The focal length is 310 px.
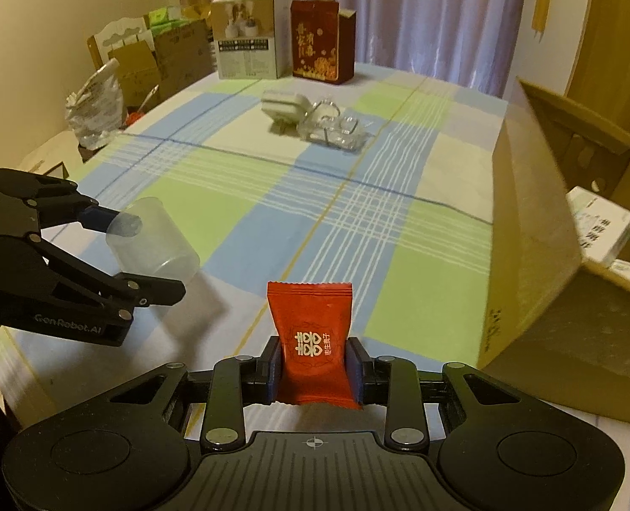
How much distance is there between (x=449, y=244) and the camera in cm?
27.4

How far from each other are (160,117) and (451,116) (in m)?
0.49

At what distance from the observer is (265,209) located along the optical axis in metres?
0.30

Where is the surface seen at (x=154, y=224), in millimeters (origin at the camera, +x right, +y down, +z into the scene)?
(-108, -22, 195)

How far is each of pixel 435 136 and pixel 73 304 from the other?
44.7 cm

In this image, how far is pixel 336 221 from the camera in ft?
0.96

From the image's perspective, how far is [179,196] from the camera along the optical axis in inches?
12.66

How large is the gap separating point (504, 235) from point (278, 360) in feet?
0.71

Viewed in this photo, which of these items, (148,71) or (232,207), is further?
(148,71)

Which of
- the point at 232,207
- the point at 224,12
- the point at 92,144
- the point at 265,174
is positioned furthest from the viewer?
the point at 92,144

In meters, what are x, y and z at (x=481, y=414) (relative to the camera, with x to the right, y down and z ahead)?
(0.038, 0.036, 0.059)

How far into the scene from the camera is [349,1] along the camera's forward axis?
3.604 feet

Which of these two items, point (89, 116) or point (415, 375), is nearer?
point (415, 375)

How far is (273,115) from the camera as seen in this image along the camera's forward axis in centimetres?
38.7

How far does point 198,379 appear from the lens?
0.09 m

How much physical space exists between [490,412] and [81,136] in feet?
4.24

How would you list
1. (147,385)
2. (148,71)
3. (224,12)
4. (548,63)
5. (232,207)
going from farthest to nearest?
1. (148,71)
2. (548,63)
3. (224,12)
4. (232,207)
5. (147,385)

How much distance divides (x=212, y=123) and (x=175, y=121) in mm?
77

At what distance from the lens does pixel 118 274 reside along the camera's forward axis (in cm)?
14.4

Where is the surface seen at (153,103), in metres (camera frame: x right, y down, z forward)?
(-0.621, -0.596, 1.011)

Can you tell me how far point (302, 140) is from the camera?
1.279ft

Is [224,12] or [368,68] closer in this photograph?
[224,12]

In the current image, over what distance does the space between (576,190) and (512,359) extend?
18.8cm
